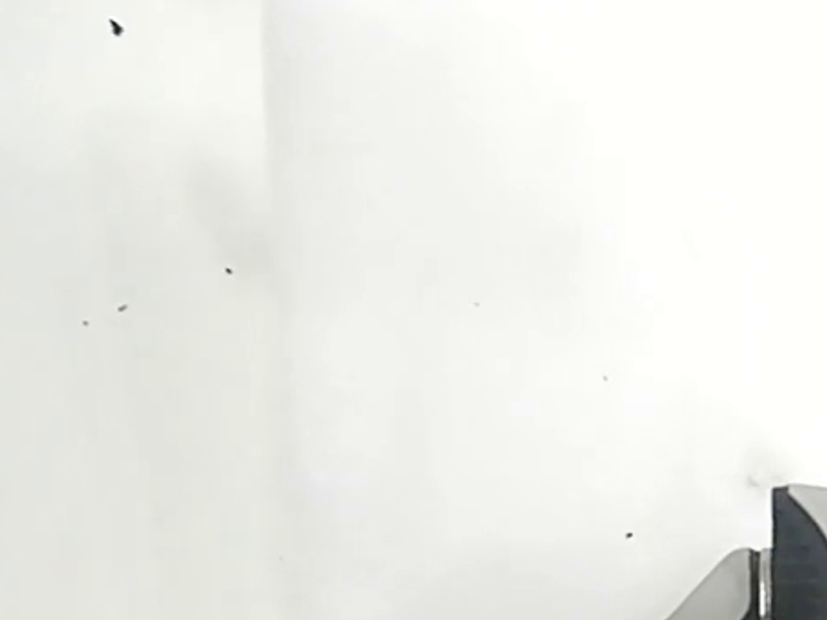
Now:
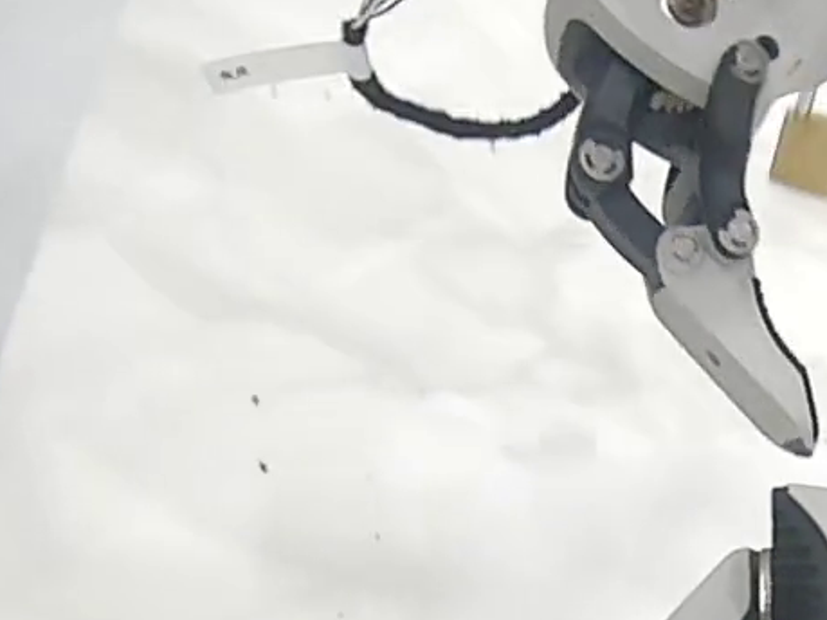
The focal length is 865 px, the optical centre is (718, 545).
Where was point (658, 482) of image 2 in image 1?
[703, 123]
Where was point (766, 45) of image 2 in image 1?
out of view
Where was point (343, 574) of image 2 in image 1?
[229, 213]
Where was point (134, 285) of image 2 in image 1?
out of view
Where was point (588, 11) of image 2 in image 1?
out of view
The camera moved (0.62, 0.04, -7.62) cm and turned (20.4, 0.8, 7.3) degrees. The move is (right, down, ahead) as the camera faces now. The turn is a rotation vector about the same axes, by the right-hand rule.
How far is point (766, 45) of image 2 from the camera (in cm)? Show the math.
Match in image 1: out of view, so can't triangulate
Estimated depth ≈ 18.2 cm
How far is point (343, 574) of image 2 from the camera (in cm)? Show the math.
Match in image 1: (229, 213)
Lens distortion: too large to triangulate
Estimated depth ≈ 26.0 cm
